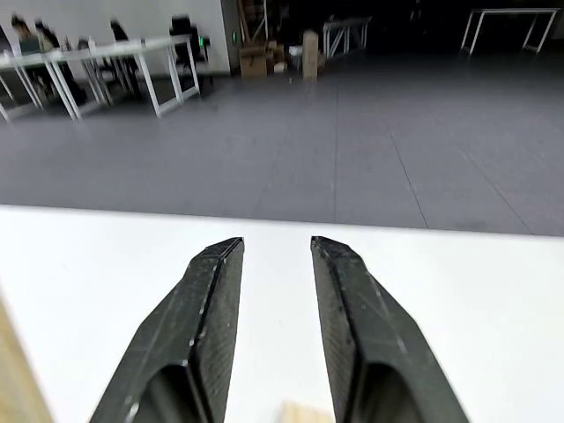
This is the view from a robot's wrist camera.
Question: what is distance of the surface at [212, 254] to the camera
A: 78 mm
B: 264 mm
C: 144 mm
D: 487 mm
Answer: A

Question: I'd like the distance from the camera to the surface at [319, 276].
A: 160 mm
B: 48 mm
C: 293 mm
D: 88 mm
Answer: D

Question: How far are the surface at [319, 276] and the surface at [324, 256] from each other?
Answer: 12 mm

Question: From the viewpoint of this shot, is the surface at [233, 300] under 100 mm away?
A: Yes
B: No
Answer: A

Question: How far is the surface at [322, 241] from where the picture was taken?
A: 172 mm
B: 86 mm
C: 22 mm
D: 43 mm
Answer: B

